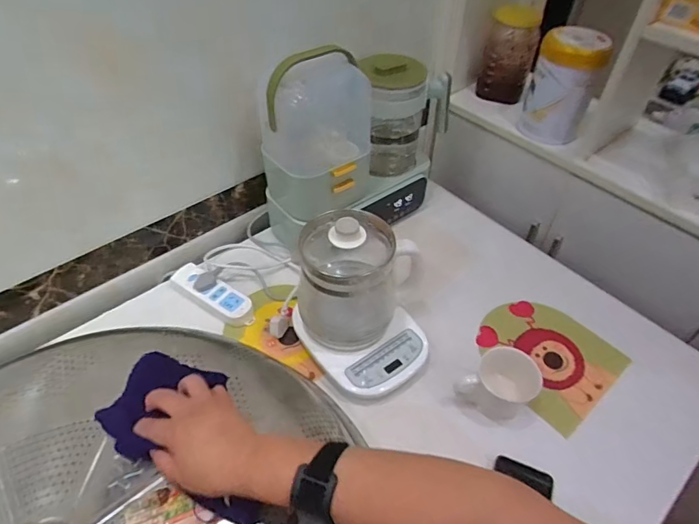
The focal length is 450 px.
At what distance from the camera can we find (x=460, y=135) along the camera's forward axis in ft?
3.53

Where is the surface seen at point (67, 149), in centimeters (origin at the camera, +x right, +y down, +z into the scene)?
(-40.8, -16.3, 65.4)

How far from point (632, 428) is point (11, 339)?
962 millimetres

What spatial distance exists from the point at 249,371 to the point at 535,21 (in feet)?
2.87

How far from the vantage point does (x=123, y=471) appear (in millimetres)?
449

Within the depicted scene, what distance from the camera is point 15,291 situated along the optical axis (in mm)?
686

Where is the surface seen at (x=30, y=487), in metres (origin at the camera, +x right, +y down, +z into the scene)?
(-0.310, 0.219, 0.439)

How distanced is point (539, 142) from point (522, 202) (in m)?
0.13

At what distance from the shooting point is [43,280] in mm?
707

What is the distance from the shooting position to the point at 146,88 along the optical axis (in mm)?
667

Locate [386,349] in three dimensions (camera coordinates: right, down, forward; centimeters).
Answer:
(5.7, 13.6, 70.5)

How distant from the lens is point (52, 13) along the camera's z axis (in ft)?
1.85

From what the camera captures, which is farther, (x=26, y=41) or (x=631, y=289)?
(x=631, y=289)

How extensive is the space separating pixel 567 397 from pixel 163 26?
0.80 m

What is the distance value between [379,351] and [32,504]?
0.45 metres

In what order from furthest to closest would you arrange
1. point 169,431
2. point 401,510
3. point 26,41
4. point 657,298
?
1. point 657,298
2. point 26,41
3. point 169,431
4. point 401,510

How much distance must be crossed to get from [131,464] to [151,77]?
0.52 meters

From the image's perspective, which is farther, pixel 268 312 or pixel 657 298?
pixel 657 298

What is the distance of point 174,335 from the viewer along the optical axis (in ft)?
1.95

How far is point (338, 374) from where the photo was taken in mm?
681

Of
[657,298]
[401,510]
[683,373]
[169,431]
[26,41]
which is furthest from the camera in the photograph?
[657,298]

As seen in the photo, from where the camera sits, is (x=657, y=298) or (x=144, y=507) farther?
(x=657, y=298)

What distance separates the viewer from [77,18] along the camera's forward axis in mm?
580
